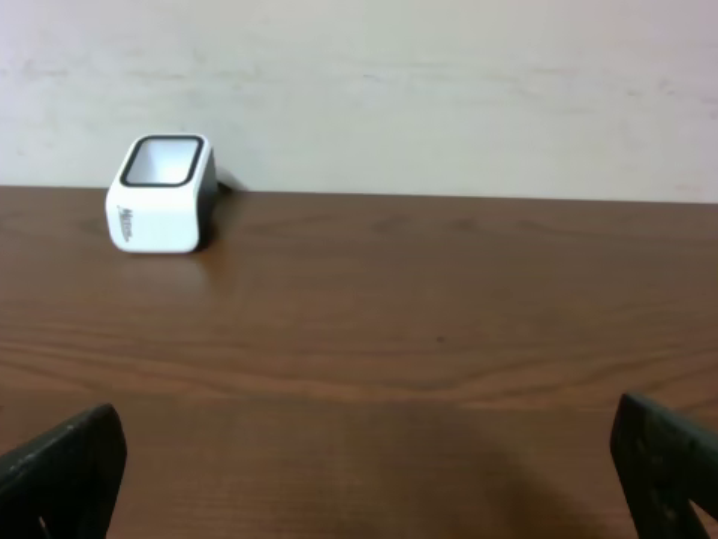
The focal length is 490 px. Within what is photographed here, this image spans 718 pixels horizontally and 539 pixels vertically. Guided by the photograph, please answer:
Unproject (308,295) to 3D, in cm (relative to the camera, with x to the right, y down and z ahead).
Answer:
(-4.3, 2.2, 41.7)

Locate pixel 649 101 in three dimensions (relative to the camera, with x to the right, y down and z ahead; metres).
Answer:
(0.316, -0.183, 0.522)

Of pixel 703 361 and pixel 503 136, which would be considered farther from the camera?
pixel 503 136

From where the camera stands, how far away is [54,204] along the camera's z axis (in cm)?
58.0

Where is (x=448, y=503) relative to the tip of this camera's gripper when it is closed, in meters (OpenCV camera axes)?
(0.047, 0.089, 0.161)

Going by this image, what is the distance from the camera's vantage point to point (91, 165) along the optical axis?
23.95 inches

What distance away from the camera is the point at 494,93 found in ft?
1.733

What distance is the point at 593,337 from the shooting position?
1.212 feet

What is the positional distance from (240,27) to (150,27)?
0.098 m

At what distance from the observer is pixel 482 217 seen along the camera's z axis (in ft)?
1.789

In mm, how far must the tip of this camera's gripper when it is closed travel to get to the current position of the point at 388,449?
203

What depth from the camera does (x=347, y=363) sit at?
347mm

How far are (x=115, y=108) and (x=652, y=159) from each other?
628 millimetres

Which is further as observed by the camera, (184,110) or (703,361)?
(184,110)

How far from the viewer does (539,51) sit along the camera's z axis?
1.649 ft

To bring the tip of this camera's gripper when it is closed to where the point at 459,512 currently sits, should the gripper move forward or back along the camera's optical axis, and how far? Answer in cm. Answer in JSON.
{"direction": "forward", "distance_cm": 15.6}

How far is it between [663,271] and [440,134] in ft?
0.884

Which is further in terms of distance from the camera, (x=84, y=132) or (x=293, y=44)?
(x=84, y=132)

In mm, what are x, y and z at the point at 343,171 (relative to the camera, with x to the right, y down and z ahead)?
(-19, -119, 589)

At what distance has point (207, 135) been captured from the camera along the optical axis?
57.6 cm

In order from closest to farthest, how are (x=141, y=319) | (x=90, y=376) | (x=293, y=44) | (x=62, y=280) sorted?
(x=90, y=376)
(x=141, y=319)
(x=62, y=280)
(x=293, y=44)

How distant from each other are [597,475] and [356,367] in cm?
16.0

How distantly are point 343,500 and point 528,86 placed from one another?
45.9 cm

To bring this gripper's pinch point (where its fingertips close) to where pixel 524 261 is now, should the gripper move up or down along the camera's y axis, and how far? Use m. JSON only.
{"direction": "up", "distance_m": 0.042}

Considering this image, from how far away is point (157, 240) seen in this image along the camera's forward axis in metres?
0.469

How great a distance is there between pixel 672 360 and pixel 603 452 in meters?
0.115

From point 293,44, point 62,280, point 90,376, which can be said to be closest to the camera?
point 90,376
